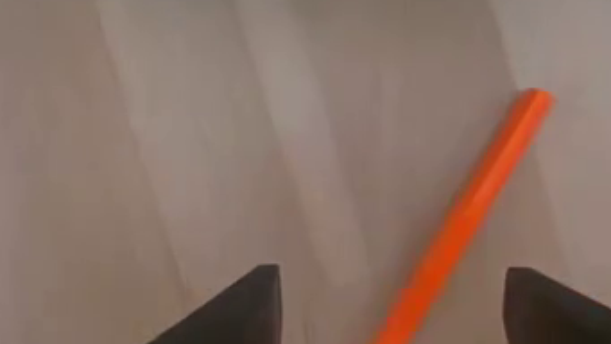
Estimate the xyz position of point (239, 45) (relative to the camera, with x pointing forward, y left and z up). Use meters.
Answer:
(0.146, 0.016, 0.031)

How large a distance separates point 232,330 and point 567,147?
0.337ft

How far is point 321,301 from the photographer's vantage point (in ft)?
0.47

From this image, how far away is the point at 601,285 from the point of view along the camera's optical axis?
0.14 m

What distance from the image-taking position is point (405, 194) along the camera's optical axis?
0.14 meters

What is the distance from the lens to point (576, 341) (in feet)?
0.25

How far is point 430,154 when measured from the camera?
0.14 metres

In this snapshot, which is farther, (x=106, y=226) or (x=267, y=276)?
(x=106, y=226)

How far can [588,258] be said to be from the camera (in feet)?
0.47

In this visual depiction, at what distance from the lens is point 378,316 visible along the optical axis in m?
0.14

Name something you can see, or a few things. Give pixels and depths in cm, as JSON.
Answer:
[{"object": "thin orange pencil", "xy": [420, 291], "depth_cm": 14.2}]

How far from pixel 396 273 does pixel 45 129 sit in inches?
3.68

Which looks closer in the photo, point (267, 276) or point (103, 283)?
point (267, 276)

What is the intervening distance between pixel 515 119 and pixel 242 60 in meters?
0.07

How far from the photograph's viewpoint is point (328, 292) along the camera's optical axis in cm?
14.4

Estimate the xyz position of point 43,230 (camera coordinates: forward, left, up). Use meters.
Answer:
(0.146, 0.064, -0.015)
